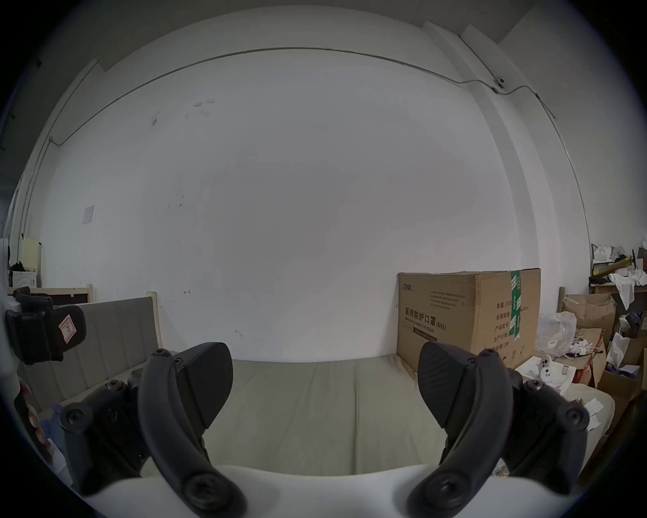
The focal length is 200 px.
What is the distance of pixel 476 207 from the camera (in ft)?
3.92

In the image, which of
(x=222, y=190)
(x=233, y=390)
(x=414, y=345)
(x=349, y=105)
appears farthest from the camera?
(x=349, y=105)

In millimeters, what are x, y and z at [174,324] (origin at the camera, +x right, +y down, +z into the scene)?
(-926, 411, 959)

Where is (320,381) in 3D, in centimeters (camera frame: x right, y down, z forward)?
(-1.3, 55.8, 79.1)

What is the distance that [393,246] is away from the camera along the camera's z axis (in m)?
1.12

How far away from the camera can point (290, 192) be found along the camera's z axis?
42.54 inches

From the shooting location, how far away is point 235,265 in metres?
1.03

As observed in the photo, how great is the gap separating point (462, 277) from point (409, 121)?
4.210 ft

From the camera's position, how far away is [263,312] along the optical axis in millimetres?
1024

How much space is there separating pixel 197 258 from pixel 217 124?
3.137 feet

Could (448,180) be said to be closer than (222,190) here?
No

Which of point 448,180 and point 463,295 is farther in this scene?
point 448,180

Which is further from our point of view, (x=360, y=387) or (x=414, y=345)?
(x=414, y=345)

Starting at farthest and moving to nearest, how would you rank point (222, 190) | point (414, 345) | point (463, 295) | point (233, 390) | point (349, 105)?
point (349, 105), point (222, 190), point (414, 345), point (233, 390), point (463, 295)

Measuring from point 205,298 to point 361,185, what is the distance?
113.1cm

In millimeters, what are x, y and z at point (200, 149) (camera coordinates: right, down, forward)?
(-838, -739, 1044)

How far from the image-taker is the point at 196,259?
100.5 cm

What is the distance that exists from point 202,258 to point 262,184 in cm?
55.1

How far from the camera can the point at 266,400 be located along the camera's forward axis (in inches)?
24.58

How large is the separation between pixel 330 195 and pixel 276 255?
45.7 centimetres

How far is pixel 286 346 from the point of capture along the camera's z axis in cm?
102.1

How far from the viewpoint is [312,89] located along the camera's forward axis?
1143 millimetres

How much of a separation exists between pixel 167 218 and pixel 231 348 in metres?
0.91
